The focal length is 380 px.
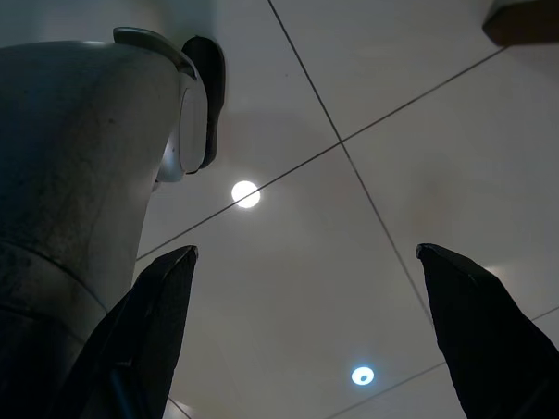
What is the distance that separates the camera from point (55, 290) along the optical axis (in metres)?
0.09

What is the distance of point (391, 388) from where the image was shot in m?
0.81

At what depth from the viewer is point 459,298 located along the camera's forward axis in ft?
0.30

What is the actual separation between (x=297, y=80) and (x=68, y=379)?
56.2cm

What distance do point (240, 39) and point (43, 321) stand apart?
545 mm

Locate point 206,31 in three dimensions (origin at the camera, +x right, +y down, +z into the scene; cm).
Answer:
(-10.8, -26.3, 54.7)

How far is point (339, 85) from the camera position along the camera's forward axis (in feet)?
1.90

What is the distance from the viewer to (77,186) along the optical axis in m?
0.10

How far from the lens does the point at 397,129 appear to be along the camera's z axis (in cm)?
60.4

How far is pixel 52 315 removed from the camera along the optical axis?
3.27 inches

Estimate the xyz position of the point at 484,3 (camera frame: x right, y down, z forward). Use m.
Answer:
(0.305, -0.307, 0.552)

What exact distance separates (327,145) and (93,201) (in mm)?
531

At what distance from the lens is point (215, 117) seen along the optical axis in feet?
1.90

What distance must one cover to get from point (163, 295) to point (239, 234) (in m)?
0.58

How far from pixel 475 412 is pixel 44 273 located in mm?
102

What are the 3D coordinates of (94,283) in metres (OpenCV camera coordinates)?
(-0.046, 0.018, 0.093)

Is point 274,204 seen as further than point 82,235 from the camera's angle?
Yes

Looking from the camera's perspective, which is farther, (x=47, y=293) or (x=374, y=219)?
(x=374, y=219)

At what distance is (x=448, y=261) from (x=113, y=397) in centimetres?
8.2

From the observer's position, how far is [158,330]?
0.256 ft
